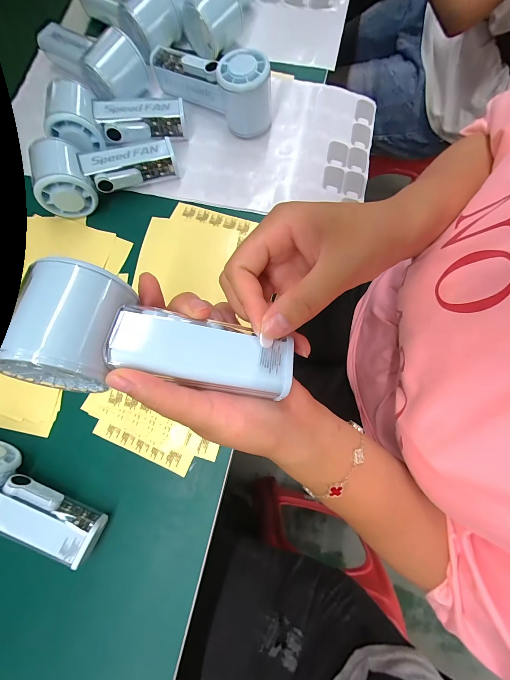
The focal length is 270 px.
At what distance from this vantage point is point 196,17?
1.069ft

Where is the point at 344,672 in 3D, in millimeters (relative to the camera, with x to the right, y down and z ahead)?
(104, 390, 320)

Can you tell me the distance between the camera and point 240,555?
41.4 centimetres

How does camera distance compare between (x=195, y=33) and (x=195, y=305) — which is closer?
(x=195, y=305)

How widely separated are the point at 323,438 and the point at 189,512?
170 millimetres

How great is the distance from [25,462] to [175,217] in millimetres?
296

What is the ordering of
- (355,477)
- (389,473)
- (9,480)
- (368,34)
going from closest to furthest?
(355,477)
(389,473)
(9,480)
(368,34)

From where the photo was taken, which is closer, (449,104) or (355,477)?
(355,477)

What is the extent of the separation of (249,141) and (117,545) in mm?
463

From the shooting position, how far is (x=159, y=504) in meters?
0.27

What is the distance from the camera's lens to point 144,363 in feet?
0.48

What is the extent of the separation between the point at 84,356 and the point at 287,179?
12.08 inches

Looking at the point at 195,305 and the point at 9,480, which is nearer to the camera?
the point at 195,305

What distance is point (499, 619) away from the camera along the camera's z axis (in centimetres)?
17.6

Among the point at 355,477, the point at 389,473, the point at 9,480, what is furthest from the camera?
the point at 9,480

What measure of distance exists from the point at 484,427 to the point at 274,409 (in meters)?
0.13

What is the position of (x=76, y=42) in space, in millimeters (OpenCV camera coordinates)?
(-222, -371, 341)

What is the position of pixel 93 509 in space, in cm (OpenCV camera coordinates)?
(-15.4, 16.1, 26.0)

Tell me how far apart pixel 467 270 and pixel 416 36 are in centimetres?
72.7

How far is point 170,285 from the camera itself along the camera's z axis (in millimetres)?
316

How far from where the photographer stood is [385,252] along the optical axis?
160mm

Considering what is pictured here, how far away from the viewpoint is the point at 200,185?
1.079 feet

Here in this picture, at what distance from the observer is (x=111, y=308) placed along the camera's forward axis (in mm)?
146
